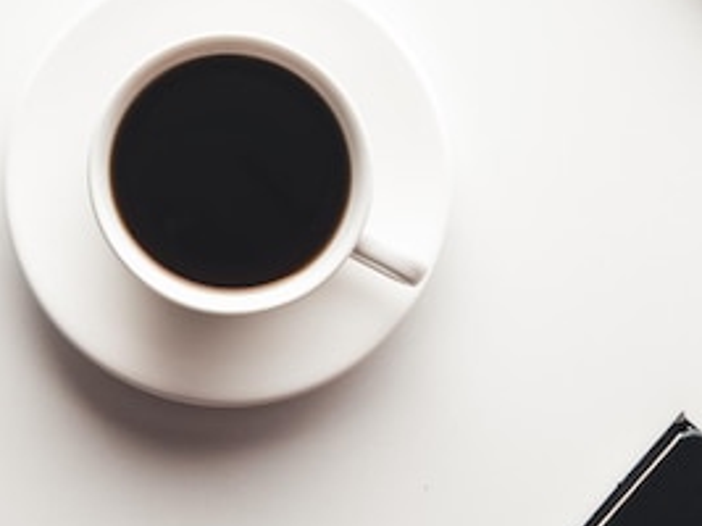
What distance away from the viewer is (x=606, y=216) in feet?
2.40

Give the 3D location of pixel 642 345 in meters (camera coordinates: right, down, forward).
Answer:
(0.15, 0.04, 0.74)

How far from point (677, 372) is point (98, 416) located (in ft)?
1.00

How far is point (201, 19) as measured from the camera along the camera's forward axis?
0.66 meters

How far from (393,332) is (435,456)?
7cm

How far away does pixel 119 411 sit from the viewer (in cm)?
71

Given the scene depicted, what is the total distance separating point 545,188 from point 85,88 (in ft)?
0.80

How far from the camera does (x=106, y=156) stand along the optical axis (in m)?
0.60

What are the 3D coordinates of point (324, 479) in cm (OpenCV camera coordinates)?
(-1, 11, 72)

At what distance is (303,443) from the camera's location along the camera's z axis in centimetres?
72

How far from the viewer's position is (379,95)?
665 millimetres

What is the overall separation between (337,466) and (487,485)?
79 millimetres

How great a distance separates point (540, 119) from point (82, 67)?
240mm

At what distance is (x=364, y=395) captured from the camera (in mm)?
718

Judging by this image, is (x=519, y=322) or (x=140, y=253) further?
(x=519, y=322)

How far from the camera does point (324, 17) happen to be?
2.17 ft

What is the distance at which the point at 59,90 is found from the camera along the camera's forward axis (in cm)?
65

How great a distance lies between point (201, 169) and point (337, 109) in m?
0.07

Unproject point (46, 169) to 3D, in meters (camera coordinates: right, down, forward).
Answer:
(-0.15, -0.05, 0.66)
